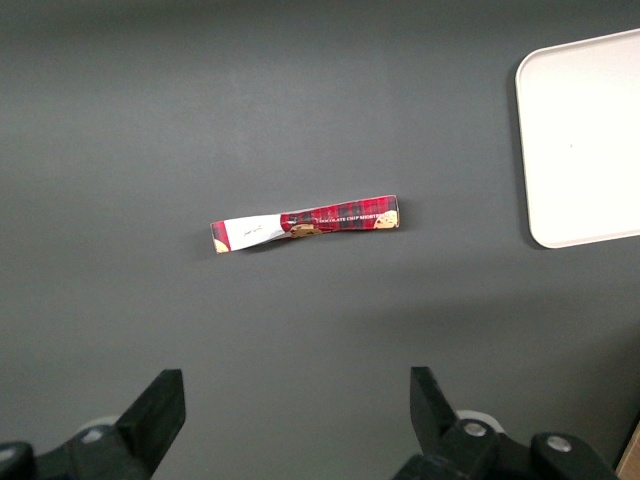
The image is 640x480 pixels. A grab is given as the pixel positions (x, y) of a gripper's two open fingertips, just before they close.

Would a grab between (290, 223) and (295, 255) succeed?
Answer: No

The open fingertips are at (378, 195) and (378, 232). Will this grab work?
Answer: No

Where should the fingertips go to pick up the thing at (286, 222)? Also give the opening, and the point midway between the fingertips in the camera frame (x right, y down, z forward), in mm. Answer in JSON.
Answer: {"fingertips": [[302, 202], [307, 236]], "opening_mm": 44, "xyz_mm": [-23, -33, 501]}

